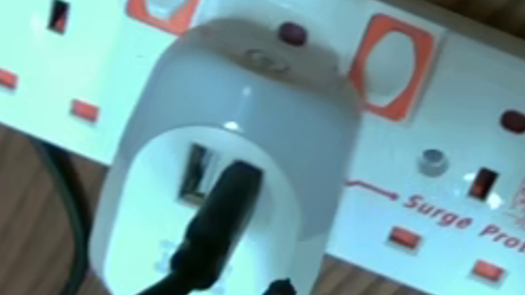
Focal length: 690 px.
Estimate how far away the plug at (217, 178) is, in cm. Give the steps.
Actual span ≈ 4.7 cm
Endpoints: (116, 146), (333, 216)
Span in pixels = √((333 − 116)² + (216 − 146)²) = 228 px
Depth = focal length × actual span ÷ span in pixels = 690 × 4.7 ÷ 228 = 14.2 cm
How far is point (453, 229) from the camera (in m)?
0.171
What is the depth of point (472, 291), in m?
0.178
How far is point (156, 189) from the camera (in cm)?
14.1
